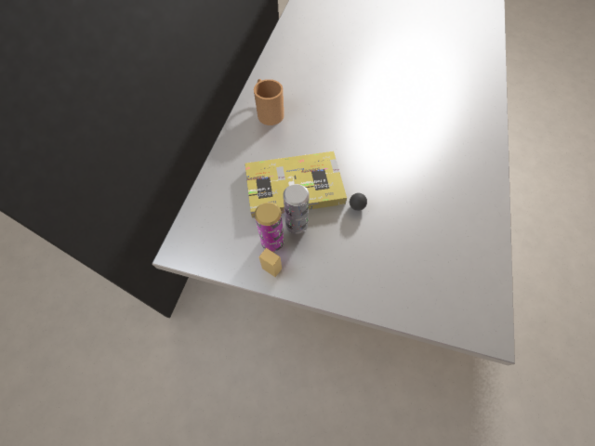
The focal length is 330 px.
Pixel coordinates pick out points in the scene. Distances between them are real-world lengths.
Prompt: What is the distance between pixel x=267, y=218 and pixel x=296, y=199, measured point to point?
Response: 0.07 m

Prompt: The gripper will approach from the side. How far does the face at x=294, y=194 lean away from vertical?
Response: 90°

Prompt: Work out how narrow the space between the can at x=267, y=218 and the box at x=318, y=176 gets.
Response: 0.04 m

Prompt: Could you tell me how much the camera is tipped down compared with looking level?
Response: 62°

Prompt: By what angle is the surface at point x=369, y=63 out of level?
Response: 0°

